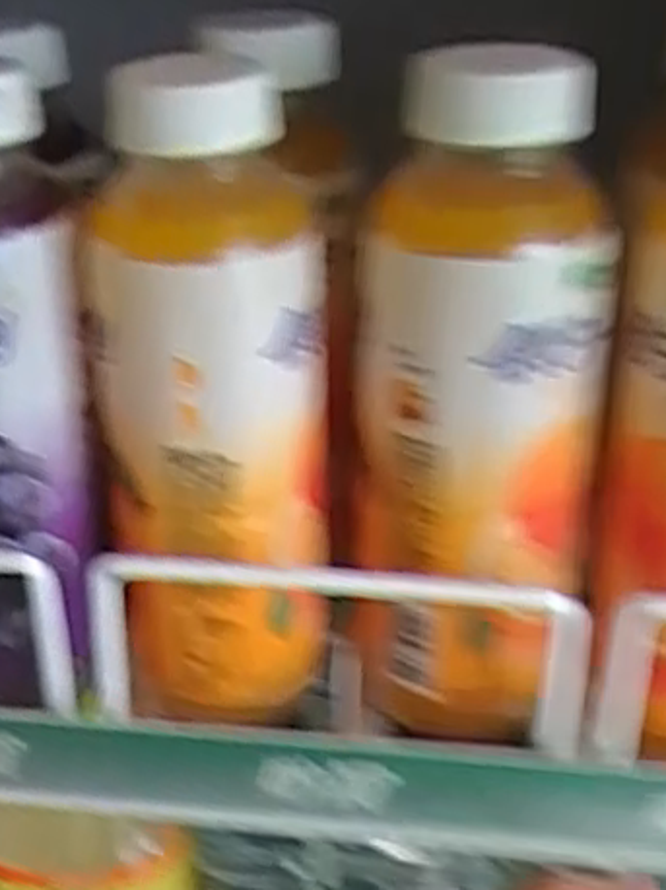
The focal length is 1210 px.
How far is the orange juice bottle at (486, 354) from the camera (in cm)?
32.7
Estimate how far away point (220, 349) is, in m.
0.310
